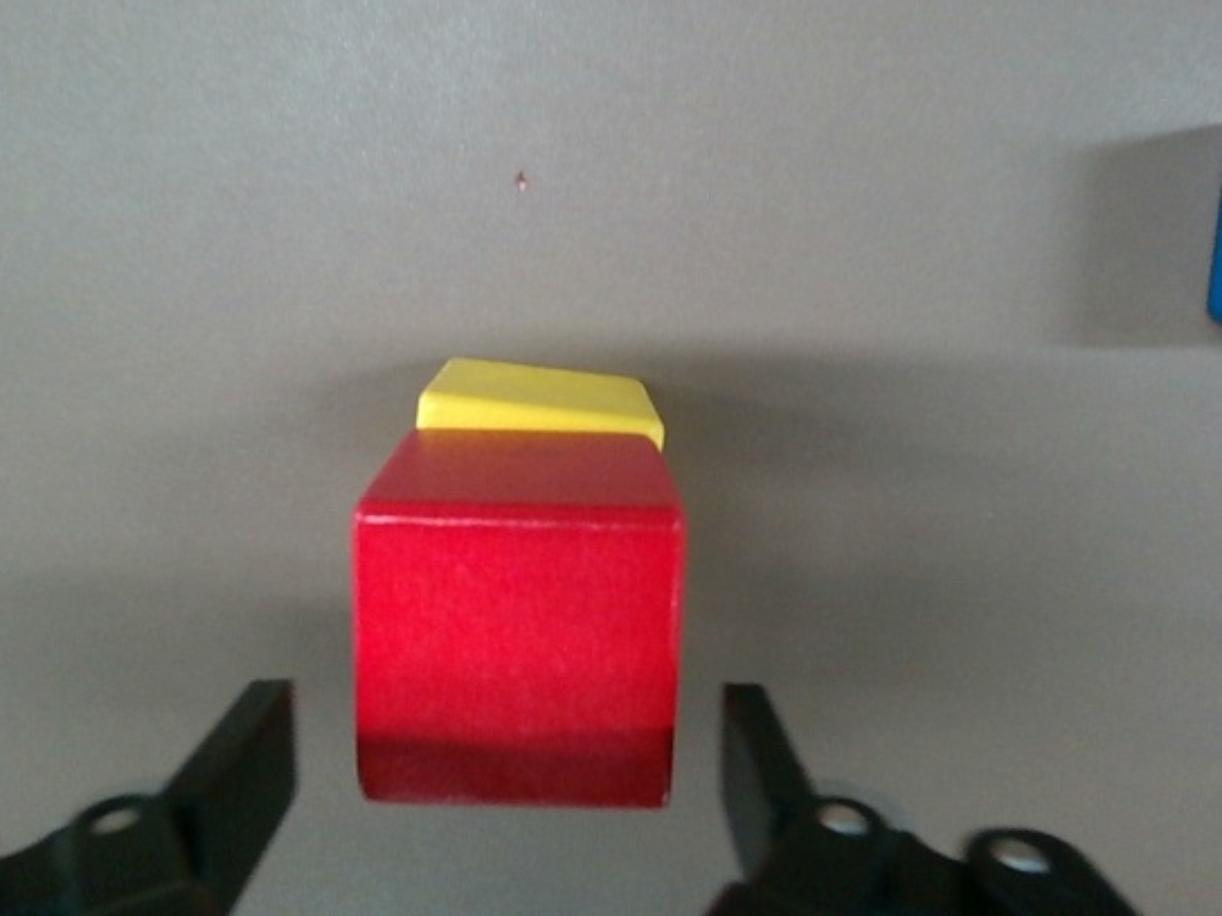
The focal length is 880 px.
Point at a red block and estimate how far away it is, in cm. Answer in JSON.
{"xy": [518, 554], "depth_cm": 13.1}
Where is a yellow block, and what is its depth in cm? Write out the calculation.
Position in the image: (498, 397)
Opposite edges: (423, 392), (654, 409)
Apparent span = √((654 − 423)² + (409 − 392)²) = 232 px
Actual span ≈ 5.1 cm
Depth = focal length × actual span / apparent span = 880 × 5.1 / 232 = 19.3 cm
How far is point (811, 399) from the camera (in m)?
0.222
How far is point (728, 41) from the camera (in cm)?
20.5
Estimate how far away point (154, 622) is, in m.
0.234
